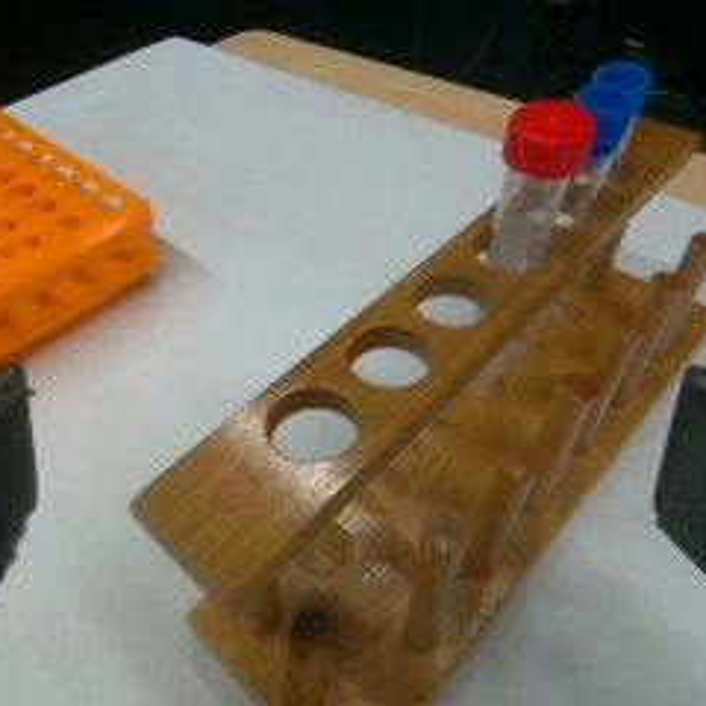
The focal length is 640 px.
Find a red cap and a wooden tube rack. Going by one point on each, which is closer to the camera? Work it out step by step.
Red cap: pixel (551, 136), depth: about 15.5 cm
Wooden tube rack: pixel (342, 551), depth: about 20.7 cm
Compare the depths: 15.5 < 20.7
Closer to the camera: red cap
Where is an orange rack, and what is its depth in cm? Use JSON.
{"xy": [30, 227], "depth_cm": 29.6}
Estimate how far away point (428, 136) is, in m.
0.423
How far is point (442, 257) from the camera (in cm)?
19.7
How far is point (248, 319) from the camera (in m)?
0.312
